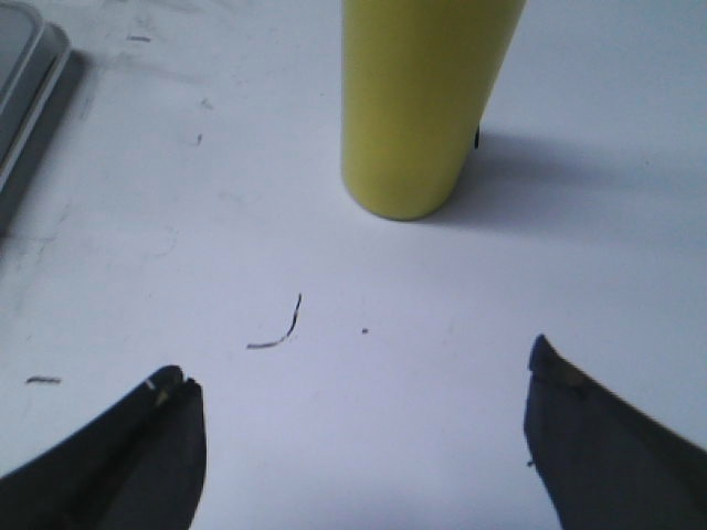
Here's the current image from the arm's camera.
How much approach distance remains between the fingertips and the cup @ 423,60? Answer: 10.0cm in the pointing direction.
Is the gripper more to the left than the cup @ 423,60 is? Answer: Yes
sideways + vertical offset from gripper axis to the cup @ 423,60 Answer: Move 2.1cm right and 6.7cm up.
